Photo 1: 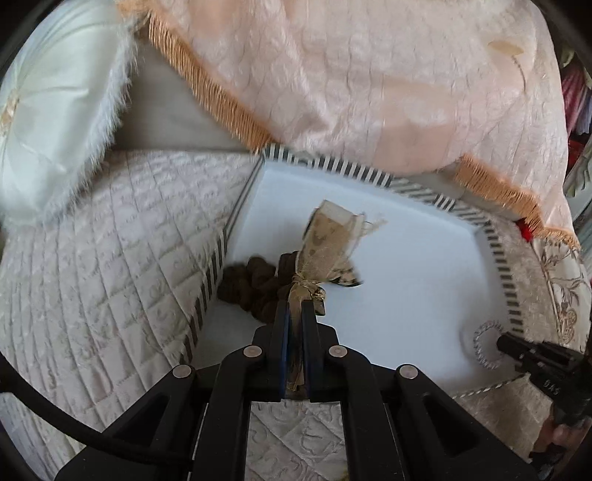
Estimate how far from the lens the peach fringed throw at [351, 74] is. ~205 millimetres.
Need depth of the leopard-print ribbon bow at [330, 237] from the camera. ~136 millimetres.
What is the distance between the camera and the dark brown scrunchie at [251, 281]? ~165 millimetres.
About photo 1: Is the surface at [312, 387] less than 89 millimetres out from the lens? Yes.
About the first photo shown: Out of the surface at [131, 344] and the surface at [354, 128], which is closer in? The surface at [131, 344].
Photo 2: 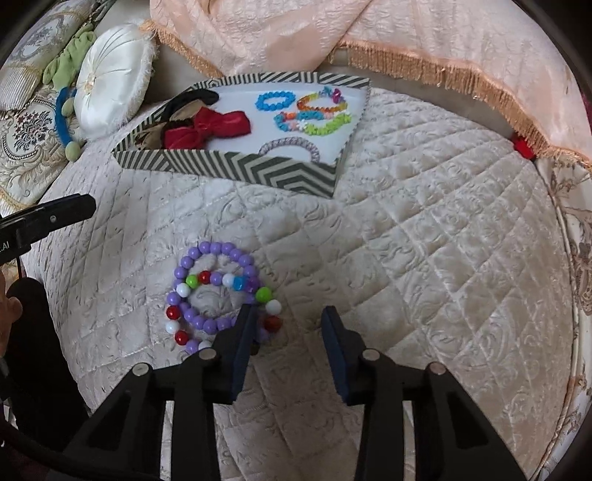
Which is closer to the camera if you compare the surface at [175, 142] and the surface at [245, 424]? The surface at [245, 424].
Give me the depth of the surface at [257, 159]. ~164 millimetres.
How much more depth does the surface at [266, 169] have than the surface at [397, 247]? ~24 millimetres.
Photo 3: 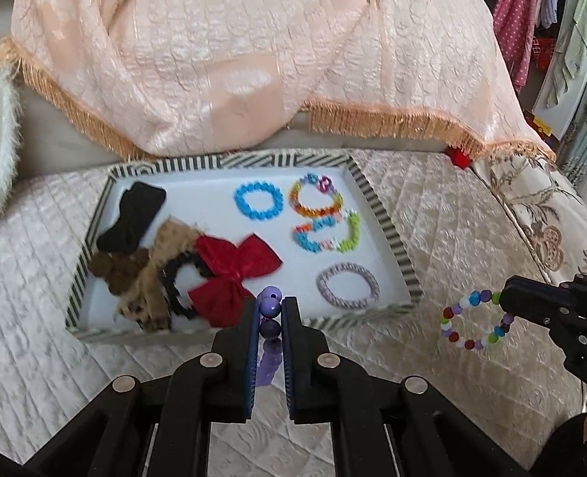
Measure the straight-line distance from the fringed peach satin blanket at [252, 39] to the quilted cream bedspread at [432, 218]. ~356 millimetres.
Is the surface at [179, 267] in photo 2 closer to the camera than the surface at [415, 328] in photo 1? Yes.
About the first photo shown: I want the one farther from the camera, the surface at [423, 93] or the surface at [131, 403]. The surface at [423, 93].
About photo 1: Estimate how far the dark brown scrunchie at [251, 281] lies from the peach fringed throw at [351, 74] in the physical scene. ~253 millimetres.
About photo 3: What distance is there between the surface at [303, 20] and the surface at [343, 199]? ~261 millimetres.
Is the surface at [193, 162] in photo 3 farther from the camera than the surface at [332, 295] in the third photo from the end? Yes.
